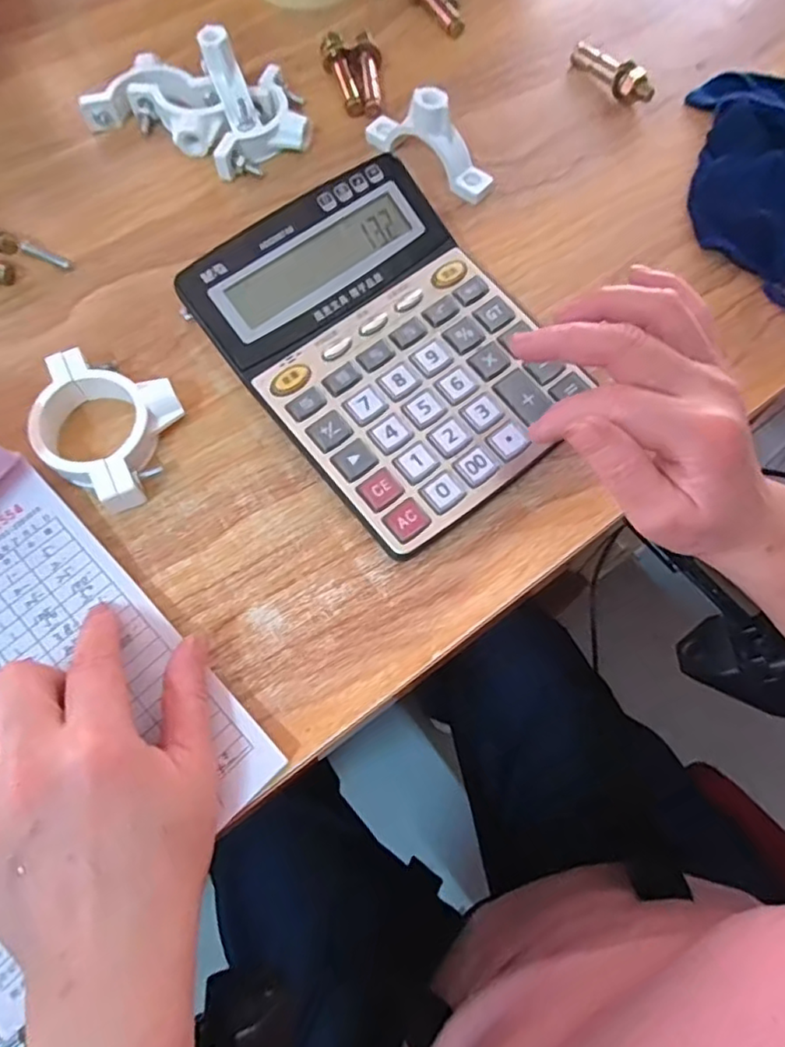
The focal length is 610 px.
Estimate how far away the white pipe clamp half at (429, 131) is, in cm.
36.7
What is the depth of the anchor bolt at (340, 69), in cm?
40.5
